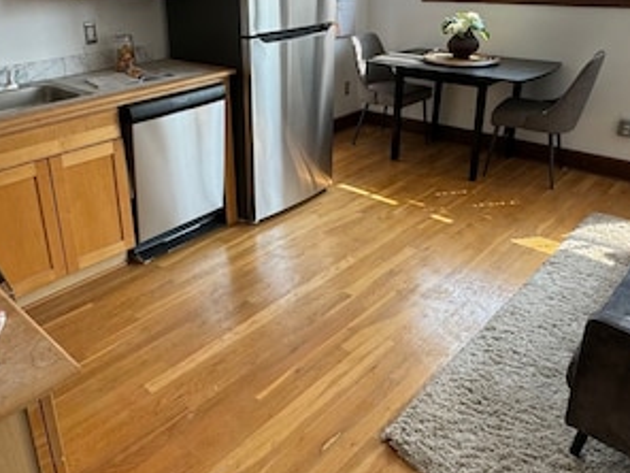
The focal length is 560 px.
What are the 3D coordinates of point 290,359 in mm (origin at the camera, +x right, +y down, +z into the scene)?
(-112, 445, 2209)

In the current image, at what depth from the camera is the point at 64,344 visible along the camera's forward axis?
7.30 ft

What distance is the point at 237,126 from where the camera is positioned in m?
2.93

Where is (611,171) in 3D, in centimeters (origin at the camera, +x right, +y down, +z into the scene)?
(189, -46, 386)

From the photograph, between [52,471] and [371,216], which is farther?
[371,216]

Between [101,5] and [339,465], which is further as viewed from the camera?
[101,5]

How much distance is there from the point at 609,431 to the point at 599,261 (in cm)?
140

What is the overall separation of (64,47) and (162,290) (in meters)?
1.35

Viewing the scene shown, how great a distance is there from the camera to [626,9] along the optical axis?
343 cm

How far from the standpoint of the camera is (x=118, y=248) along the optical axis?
2.61m

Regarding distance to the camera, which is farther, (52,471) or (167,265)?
(167,265)

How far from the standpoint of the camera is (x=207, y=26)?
9.18ft

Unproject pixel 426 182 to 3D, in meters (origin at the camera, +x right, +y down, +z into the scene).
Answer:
(0.70, -0.38, 3.76)

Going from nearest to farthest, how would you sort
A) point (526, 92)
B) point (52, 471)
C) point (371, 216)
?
1. point (52, 471)
2. point (371, 216)
3. point (526, 92)

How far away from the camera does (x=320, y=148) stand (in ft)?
11.1

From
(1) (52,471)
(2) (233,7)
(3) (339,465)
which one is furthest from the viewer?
(2) (233,7)

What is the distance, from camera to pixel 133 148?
2455mm

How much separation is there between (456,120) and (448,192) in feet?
3.47

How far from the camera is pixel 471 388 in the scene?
2091 mm

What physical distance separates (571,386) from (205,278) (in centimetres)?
158

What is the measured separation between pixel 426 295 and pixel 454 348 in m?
0.36

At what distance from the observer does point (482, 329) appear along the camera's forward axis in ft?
7.86

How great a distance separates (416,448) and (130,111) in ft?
5.63
